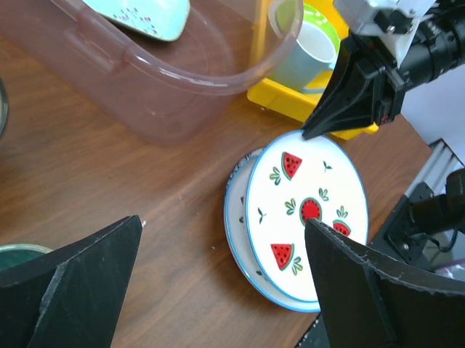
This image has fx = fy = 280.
Under 0.52 m from my fingertips to the plate @ (x=302, y=180)? Answer in JSON.
Answer:
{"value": true}
Under 0.16 m from my fingertips to the yellow tray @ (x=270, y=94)? Answer in JSON.
Answer:
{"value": false}
